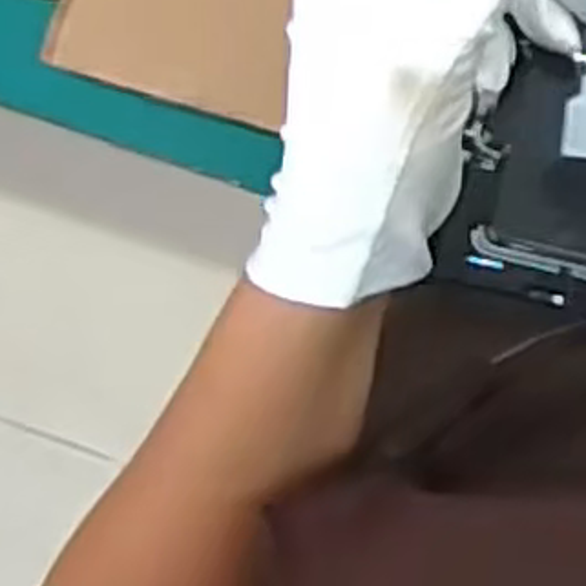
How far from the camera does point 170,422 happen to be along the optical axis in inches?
17.24

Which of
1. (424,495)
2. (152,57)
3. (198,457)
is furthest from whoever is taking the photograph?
(152,57)

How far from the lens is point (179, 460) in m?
0.431

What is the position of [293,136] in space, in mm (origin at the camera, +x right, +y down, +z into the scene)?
(0, -47, 383)

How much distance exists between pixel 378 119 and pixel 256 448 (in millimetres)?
123

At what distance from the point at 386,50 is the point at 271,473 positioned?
149mm

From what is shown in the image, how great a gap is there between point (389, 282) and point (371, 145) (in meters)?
0.049

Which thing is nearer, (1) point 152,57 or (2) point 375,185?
(2) point 375,185

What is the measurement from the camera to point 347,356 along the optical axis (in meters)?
0.411

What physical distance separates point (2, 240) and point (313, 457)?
103.1cm

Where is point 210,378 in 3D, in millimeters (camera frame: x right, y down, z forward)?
(-26, 27, 421)

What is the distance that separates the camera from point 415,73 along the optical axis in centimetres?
34.5

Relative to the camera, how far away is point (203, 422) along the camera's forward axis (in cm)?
42.5

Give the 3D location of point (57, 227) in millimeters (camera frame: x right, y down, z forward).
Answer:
(-258, -75, 1442)

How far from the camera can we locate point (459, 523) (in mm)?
376

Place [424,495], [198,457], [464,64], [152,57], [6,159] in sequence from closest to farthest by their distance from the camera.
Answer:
[464,64] → [424,495] → [198,457] → [152,57] → [6,159]

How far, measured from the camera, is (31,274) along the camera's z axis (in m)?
1.442

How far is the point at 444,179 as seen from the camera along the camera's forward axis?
38.4 centimetres

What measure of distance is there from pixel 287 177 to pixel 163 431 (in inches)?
4.14

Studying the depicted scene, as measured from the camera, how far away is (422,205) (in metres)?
0.374

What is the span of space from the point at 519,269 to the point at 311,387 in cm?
8.4

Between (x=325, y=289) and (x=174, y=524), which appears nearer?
(x=325, y=289)

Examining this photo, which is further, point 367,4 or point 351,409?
point 351,409
